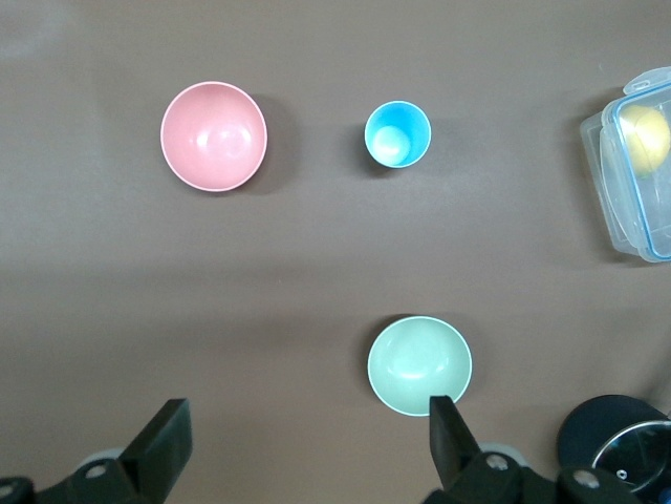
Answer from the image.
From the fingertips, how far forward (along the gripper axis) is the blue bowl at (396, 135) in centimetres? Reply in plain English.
In the pointing direction, the distance still to close between the jaws and the blue bowl at (396, 135) is 40.0 cm.

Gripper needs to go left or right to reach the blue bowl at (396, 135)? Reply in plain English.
To grasp the blue bowl at (396, 135), the jaws have to slide right.

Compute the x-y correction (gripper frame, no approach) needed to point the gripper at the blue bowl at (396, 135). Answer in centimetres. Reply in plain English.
To center the blue bowl at (396, 135) on the tool axis, the gripper moves 9.3 cm to the right and 17.2 cm up.

